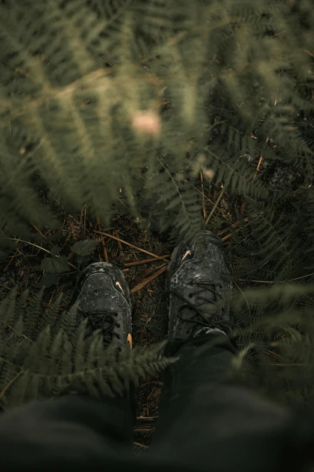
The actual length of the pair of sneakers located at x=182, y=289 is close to 274 mm.
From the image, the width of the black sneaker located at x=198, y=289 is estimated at 113 mm.
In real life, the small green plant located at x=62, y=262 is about 123 mm long.
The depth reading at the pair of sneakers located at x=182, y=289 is 857 mm.
